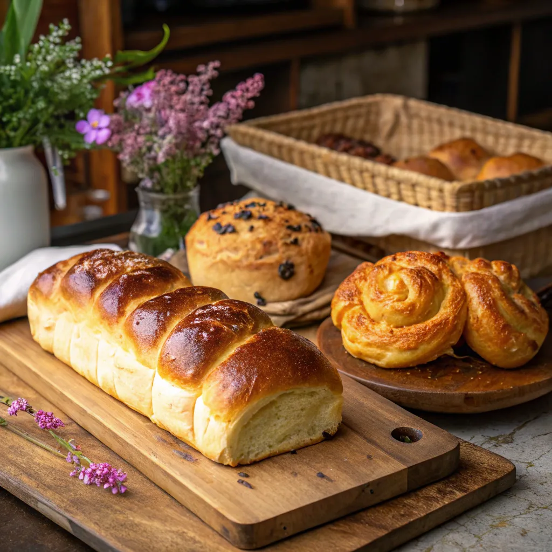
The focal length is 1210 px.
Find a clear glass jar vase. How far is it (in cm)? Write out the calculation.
Pixel: (163, 221)
Edge pixels: (131, 249), (199, 187)
Span in the image = √((199 − 131)² + (249 − 187)²) = 92 px
Real span ≈ 8.9 cm
Distance from the camera = focal length × real span ÷ span in the image = 1210 × 8.9 ÷ 92 = 117.1 cm
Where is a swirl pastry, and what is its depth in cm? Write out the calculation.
Pixel: (400, 309)
Edge pixels: (334, 323), (465, 297)
Span in the image = √((465 − 334)² + (323 − 297)²) = 134 px
Real span ≈ 10.5 cm
Distance from the camera = focal length × real span ÷ span in the image = 1210 × 10.5 ÷ 134 = 94.8 cm
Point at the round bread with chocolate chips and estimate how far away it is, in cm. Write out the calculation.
Pixel: (257, 251)
Edge pixels: (186, 246), (328, 256)
Span in the image = √((328 − 186)² + (256 − 246)²) = 142 px
Real span ≈ 12.7 cm
Distance from the camera = focal length × real span ÷ span in the image = 1210 × 12.7 ÷ 142 = 108.2 cm
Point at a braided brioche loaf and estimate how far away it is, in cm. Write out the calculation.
Pixel: (186, 355)
Edge pixels: (34, 282), (337, 428)
Span in the image = √((337 − 34)² + (428 − 282)²) = 336 px
Real span ≈ 24.4 cm
Distance from the camera = focal length × real span ÷ span in the image = 1210 × 24.4 ÷ 336 = 87.9 cm
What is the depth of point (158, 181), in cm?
115.4
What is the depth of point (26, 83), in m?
1.08
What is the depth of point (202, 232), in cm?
109.1
